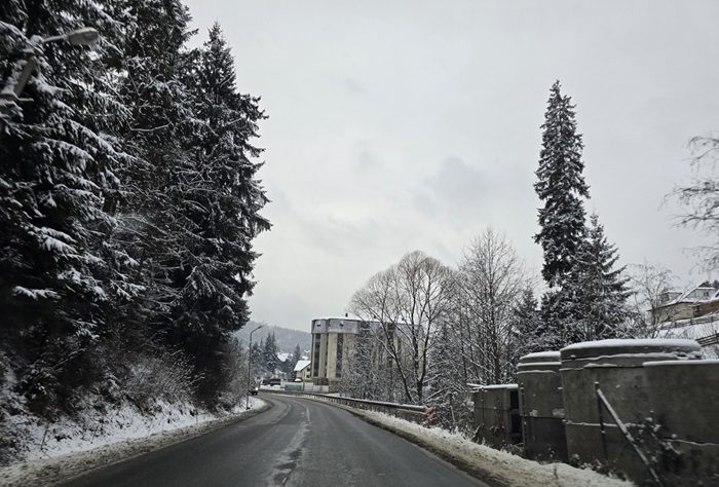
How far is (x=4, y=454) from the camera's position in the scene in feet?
25.5

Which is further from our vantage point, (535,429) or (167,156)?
(167,156)

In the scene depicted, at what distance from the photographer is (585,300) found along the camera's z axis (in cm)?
2050

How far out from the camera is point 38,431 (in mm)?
9203

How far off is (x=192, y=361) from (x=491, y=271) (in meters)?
16.7

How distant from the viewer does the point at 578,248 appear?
23531 mm

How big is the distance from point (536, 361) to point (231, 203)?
16559 mm

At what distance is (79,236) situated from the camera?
929cm

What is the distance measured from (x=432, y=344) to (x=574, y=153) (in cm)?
2037

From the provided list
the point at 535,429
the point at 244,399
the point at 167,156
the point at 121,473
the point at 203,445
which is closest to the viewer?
the point at 121,473

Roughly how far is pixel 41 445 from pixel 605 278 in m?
24.9

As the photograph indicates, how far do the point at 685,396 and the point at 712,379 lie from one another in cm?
45

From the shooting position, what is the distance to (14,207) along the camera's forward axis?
735 cm

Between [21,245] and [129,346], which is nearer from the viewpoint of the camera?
[21,245]

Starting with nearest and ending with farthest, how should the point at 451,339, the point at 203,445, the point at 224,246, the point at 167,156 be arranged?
the point at 203,445
the point at 167,156
the point at 224,246
the point at 451,339

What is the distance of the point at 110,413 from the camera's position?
1290 centimetres

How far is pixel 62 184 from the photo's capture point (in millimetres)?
8406

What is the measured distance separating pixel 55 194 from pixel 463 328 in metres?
24.6

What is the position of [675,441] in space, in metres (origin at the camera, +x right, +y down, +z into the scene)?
(4.23, 2.65, 6.02)

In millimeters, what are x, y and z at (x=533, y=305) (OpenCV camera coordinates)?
(10915, 3896, 28156)

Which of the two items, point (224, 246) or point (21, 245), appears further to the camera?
point (224, 246)

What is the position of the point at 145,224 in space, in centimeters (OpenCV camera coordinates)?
(-788, -70, 1653)

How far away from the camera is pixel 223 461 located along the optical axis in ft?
29.2
